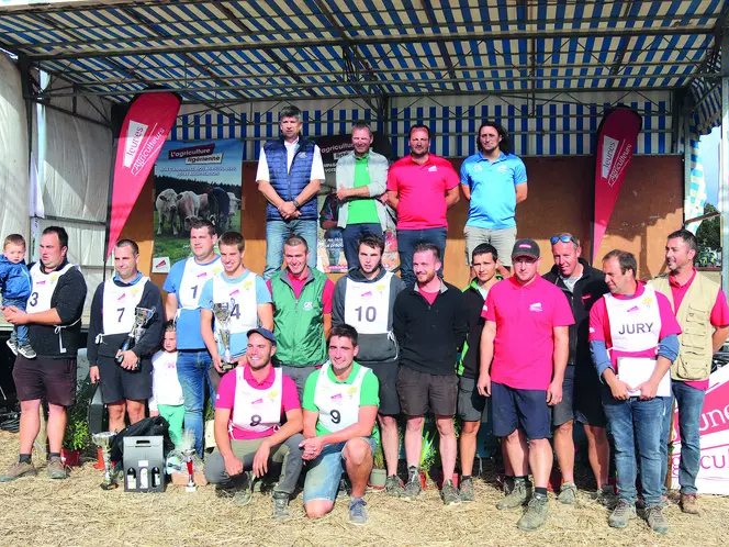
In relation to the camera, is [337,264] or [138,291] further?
[337,264]

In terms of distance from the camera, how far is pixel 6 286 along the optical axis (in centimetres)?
570

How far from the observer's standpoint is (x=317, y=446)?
4575 mm

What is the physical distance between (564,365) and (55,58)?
8.37 m

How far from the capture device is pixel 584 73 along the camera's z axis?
10338 mm

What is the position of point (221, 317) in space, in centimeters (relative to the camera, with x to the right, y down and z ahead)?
(-107, 33, 521)

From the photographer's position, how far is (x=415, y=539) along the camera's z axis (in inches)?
167

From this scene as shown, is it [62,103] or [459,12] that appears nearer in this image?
[459,12]

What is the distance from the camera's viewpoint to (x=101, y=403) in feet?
19.2

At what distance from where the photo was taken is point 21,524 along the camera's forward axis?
4.52 meters

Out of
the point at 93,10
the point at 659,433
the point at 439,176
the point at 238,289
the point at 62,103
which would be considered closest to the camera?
the point at 659,433

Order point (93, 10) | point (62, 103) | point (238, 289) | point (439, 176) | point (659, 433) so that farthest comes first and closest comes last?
point (62, 103)
point (93, 10)
point (439, 176)
point (238, 289)
point (659, 433)

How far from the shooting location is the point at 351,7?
815cm

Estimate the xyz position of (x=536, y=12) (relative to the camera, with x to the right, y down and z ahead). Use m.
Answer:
(1.99, -3.03, 8.15)

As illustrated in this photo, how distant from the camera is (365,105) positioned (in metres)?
11.8

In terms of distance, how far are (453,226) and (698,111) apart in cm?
408

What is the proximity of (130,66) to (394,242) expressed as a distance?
15.6 feet

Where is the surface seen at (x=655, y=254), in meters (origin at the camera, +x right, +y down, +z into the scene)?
(4.58, -0.30, 11.06)

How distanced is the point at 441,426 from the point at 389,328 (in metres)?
0.78

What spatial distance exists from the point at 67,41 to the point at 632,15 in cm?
707

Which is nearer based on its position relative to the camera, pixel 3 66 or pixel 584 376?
pixel 584 376

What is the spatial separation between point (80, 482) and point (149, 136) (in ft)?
18.1

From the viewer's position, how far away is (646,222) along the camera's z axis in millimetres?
11101
